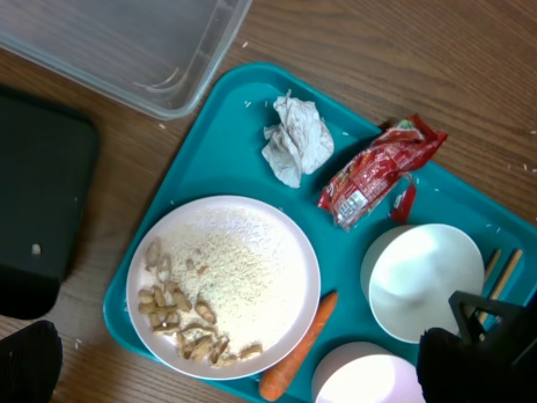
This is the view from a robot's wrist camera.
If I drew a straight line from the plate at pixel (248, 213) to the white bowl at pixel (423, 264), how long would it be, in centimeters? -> Somewhere around 18.9 centimeters.
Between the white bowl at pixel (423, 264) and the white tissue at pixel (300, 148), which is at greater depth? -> The white bowl, it's more distant.
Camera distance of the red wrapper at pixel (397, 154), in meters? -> Roughly 0.354 meters.
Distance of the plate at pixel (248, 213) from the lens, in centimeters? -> The camera is 36.0 centimeters from the plate at pixel (248, 213).
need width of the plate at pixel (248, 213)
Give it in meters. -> I'd put it at 0.186 meters.
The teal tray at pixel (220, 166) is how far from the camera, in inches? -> About 14.1 inches.
